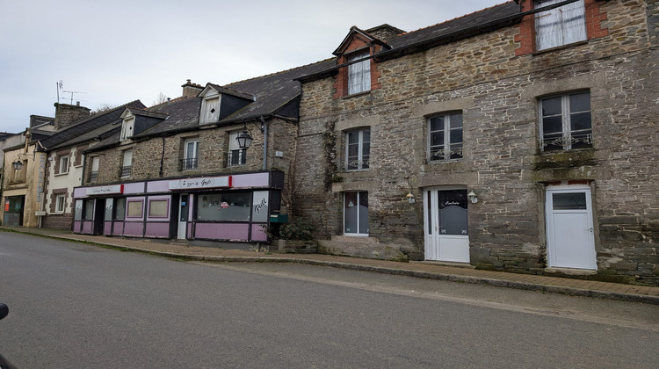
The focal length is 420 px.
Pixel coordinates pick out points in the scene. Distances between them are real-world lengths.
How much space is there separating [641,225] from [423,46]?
6.88 m

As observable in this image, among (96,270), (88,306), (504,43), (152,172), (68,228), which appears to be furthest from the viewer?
(68,228)

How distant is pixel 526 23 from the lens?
10258 mm

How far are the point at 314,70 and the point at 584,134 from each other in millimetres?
9874

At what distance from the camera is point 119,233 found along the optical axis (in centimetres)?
1920

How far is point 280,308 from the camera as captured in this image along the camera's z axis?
19.0ft

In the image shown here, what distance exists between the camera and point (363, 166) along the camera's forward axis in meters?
13.1

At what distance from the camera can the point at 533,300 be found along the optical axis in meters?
7.29

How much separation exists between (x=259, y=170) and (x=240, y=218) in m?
1.95

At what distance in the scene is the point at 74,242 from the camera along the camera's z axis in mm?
15883

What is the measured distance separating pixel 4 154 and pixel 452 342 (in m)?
34.9

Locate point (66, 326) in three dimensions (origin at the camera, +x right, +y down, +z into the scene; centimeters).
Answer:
(-289, 156, 462)

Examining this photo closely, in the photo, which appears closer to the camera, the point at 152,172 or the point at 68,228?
the point at 152,172

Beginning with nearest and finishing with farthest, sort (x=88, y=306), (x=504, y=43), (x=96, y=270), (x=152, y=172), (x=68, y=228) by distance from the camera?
(x=88, y=306)
(x=96, y=270)
(x=504, y=43)
(x=152, y=172)
(x=68, y=228)

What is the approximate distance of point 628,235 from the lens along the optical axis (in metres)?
8.51

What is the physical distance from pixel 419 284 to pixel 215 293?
4.13 m

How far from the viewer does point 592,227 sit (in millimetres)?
9023

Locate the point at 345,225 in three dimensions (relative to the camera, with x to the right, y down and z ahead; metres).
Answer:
(0.51, 1.29, 13.25)

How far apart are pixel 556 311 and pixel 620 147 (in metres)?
4.36

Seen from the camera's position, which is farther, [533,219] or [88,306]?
[533,219]

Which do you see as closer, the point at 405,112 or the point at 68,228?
the point at 405,112

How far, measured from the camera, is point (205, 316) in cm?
520

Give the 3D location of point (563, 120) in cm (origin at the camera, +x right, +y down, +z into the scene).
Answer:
(539, -147, 967)
